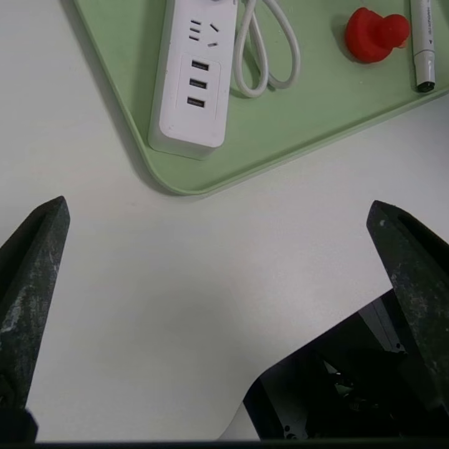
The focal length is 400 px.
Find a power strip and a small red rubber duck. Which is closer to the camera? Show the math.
Power strip: at (193, 77), depth ≈ 27.8 cm
Small red rubber duck: at (376, 33), depth ≈ 34.9 cm
Depths: 27.8 < 34.9
Closer to the camera: power strip
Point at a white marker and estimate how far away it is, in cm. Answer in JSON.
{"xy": [428, 50], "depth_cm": 38.1}
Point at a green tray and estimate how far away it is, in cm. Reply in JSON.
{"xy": [348, 94], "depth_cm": 36.1}
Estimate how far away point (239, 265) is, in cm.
30.9
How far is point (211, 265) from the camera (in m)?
0.30
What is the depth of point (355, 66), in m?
0.37
